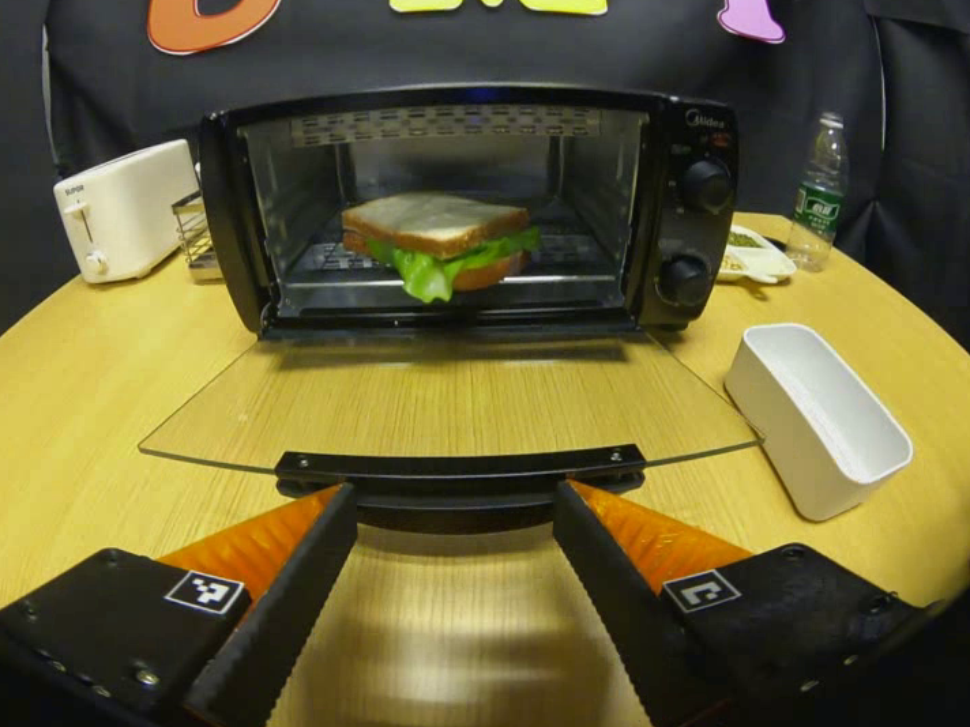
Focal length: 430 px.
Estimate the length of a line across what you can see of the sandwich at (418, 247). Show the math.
True size ≈ 13.7 cm
Edge pixels: (345, 247), (537, 247)
Size in pixels = 537 − 345 = 192 px
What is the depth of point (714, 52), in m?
0.495
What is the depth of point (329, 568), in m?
0.103
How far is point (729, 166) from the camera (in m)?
0.210
